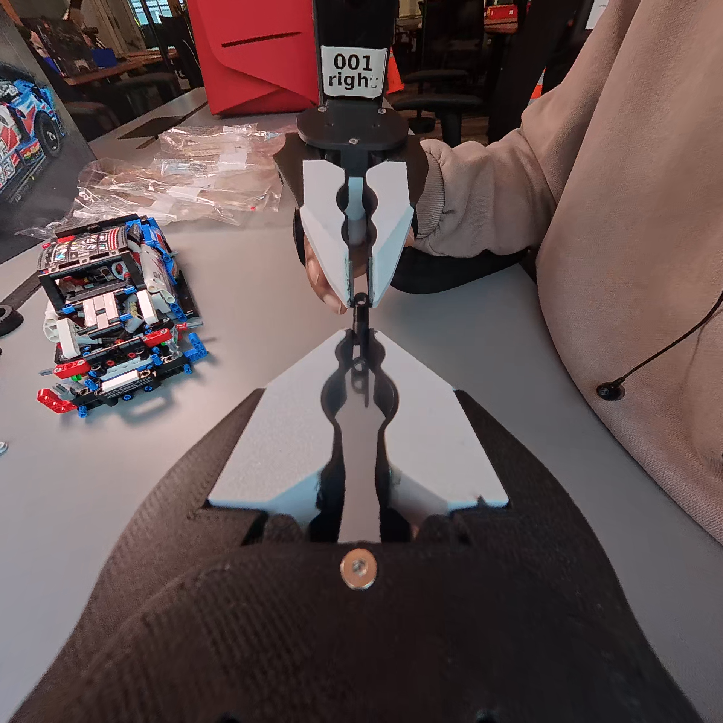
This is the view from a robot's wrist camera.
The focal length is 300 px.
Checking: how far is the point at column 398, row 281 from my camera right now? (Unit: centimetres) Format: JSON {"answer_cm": 32.7}
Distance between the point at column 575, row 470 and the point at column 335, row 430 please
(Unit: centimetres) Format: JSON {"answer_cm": 19.0}
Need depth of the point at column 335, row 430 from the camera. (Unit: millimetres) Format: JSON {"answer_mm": 81}
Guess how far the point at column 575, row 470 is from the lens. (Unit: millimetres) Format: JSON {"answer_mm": 195}
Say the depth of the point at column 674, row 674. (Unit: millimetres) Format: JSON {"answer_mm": 134}
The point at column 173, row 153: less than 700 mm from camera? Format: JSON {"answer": true}
